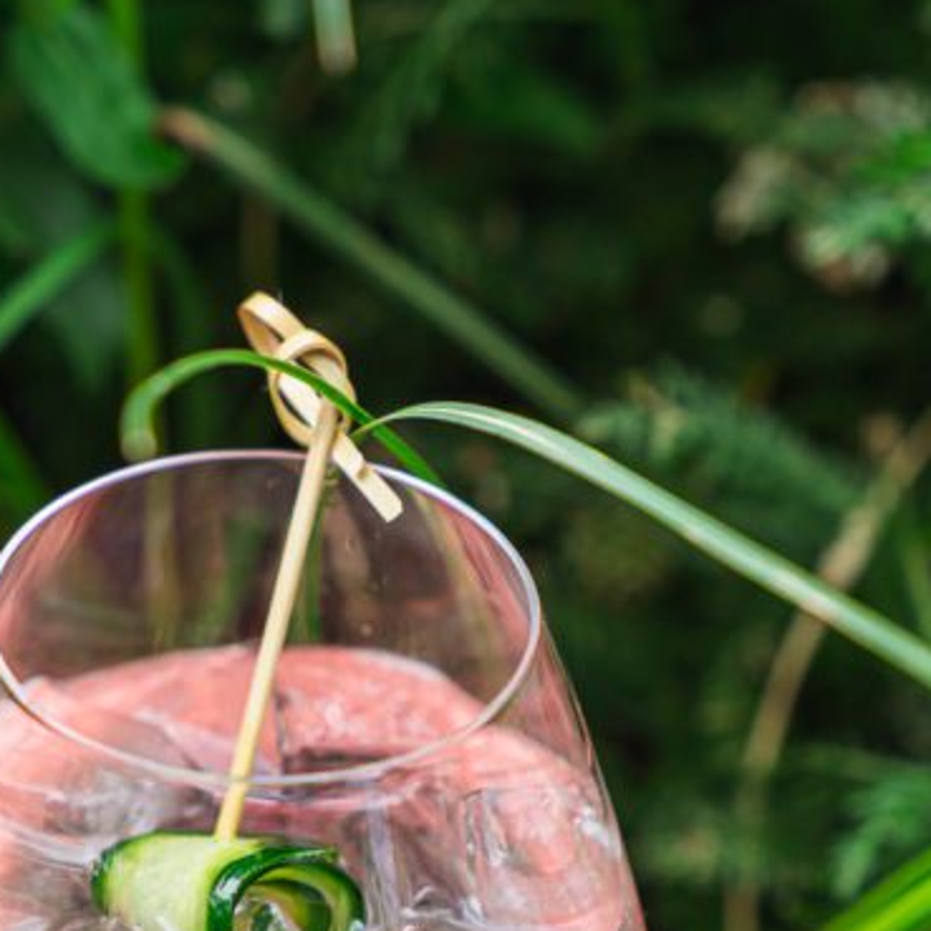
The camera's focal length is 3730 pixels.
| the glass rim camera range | 16.1 inches |
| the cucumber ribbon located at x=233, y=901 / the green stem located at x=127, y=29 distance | 8.7 inches |
